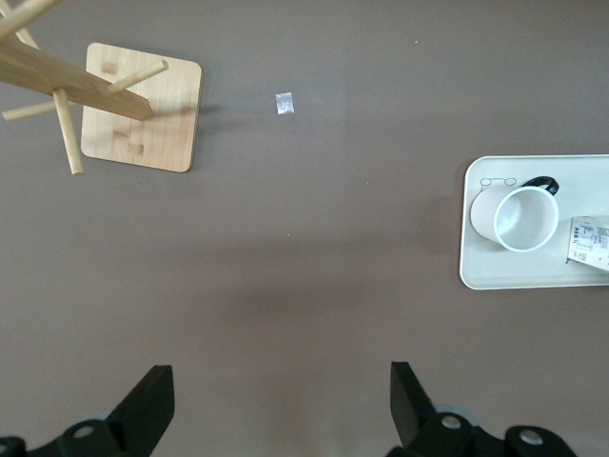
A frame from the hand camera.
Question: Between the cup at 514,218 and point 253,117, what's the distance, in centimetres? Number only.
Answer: 45.0

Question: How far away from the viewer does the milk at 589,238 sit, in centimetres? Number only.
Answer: 60.6

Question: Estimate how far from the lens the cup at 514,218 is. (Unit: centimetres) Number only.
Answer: 60.3

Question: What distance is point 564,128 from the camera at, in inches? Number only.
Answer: 22.8

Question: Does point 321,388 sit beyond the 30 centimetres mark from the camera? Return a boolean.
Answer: true

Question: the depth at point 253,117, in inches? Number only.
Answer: 21.8

